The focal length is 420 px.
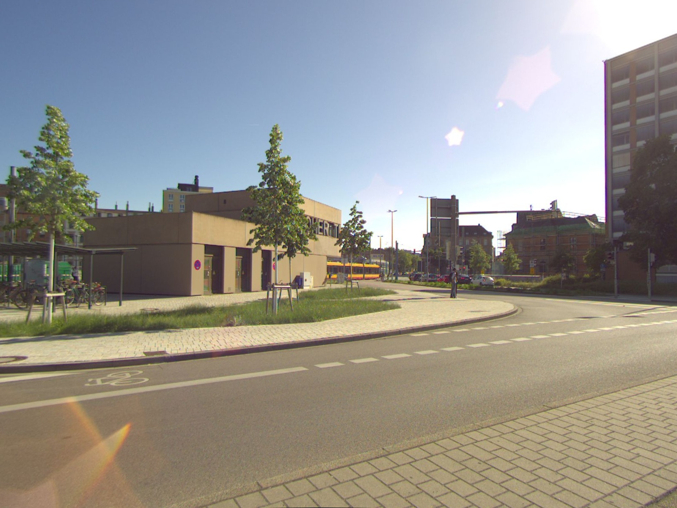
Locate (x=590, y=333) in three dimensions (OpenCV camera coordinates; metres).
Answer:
(5.62, 1.72, 9.51)

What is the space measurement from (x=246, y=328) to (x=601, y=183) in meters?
83.0

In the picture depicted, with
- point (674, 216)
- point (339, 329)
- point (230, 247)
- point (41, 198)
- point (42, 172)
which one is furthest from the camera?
point (674, 216)

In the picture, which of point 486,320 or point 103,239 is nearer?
point 486,320

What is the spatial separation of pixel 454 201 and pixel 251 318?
61.5ft

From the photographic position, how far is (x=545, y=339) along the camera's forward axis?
8705 millimetres

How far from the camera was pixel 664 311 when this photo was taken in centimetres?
1521

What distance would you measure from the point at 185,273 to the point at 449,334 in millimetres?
17453

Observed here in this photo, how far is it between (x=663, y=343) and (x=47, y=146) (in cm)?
1530

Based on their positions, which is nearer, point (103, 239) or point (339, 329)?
point (339, 329)

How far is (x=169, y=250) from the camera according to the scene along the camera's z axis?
23363 mm

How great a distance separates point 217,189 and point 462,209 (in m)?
19.0

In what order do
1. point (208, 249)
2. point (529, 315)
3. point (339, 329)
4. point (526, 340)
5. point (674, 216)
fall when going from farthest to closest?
point (674, 216)
point (208, 249)
point (529, 315)
point (339, 329)
point (526, 340)

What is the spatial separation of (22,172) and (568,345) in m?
13.8

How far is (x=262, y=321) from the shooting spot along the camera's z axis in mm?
11387

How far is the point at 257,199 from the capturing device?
1451cm

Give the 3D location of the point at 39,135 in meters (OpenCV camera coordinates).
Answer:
(-8.03, -3.05, 10.91)

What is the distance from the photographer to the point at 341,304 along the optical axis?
53.4 feet

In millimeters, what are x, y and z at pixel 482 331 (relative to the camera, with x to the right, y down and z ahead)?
(3380, 1756, 9936)

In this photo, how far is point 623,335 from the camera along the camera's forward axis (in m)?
9.28

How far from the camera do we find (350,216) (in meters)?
26.9

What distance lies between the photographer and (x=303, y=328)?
32.4ft

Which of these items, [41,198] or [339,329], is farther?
[41,198]
